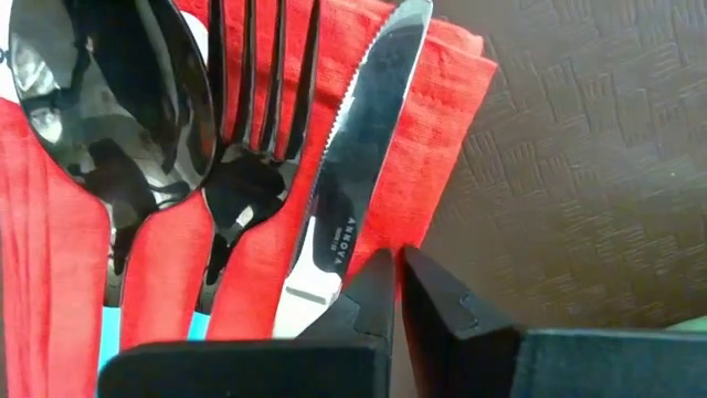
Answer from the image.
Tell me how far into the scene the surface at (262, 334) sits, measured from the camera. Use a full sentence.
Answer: Looking through the camera, the surface at (262, 334) is about 11.5 centimeters away.
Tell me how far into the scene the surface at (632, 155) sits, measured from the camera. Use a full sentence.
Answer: Looking through the camera, the surface at (632, 155) is about 10.3 centimeters away.
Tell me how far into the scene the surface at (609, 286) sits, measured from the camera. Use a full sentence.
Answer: Looking through the camera, the surface at (609, 286) is about 11.7 centimeters away.
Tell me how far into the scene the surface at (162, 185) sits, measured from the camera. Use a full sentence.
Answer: Looking through the camera, the surface at (162, 185) is about 10.2 centimeters away.
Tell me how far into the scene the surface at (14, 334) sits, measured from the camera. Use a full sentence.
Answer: Looking through the camera, the surface at (14, 334) is about 11.2 centimeters away.
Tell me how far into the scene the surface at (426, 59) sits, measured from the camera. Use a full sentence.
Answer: Looking through the camera, the surface at (426, 59) is about 9.6 centimeters away.
